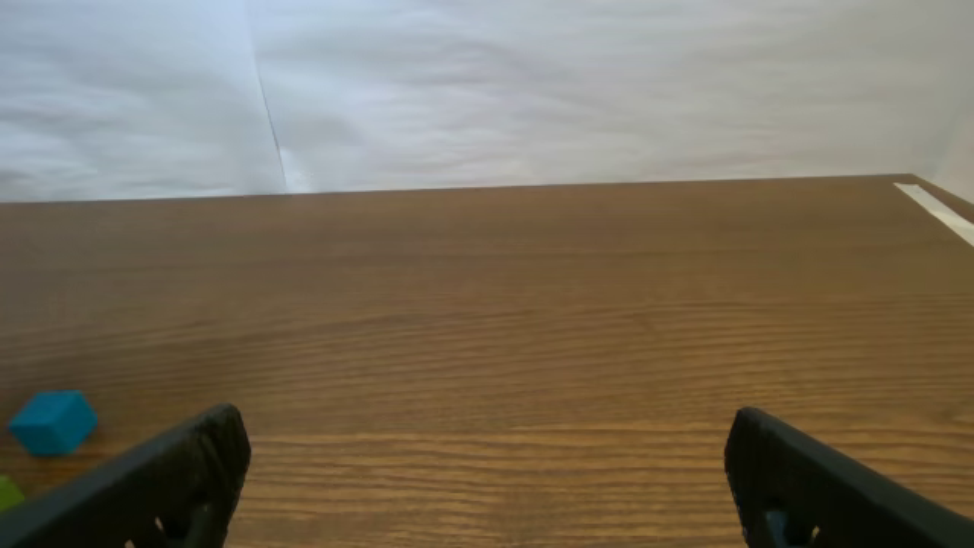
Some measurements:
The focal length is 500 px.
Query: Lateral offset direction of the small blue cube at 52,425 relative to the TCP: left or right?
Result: left
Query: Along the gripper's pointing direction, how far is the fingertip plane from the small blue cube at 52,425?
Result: 14.2 centimeters
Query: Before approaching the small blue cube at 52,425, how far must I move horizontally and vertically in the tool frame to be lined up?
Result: 26.3 centimeters left, 14.5 centimeters down
